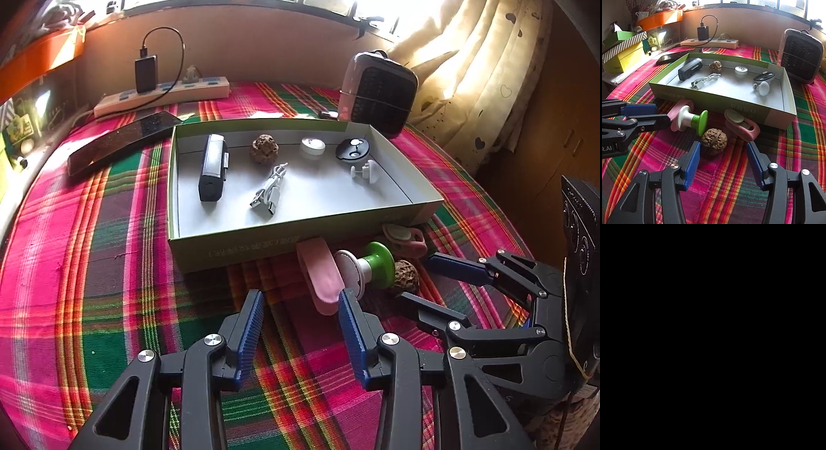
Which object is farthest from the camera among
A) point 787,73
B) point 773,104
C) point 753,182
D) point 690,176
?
point 787,73

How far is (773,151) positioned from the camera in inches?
4.74

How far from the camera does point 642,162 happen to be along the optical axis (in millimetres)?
118

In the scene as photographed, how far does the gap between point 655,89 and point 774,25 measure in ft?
1.761

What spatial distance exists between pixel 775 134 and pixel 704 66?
0.227 meters

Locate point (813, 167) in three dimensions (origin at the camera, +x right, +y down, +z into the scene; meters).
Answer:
(0.134, 0.075, 0.094)

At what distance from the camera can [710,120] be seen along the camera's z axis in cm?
15.9

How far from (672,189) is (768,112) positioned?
0.126 meters

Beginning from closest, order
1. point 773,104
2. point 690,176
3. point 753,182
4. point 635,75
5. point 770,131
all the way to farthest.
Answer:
point 690,176, point 753,182, point 770,131, point 773,104, point 635,75

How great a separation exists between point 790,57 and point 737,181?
28.0 cm

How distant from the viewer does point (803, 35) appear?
149 millimetres

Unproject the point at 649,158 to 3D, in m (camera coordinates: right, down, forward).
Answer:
(-0.087, 0.059, 0.123)

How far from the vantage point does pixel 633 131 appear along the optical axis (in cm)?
8.0

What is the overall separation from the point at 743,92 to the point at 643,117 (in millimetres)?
161

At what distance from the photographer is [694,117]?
0.131m

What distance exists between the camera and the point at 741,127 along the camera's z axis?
12.4 centimetres

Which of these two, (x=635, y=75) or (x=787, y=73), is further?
(x=635, y=75)

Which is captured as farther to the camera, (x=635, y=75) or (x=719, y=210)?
(x=635, y=75)

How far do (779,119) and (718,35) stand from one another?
1.834 ft

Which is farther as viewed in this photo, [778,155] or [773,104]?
[773,104]

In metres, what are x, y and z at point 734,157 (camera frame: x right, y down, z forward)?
(0.023, 0.052, 0.122)

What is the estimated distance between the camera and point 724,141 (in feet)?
0.398

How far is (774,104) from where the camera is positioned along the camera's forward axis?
17.2 cm
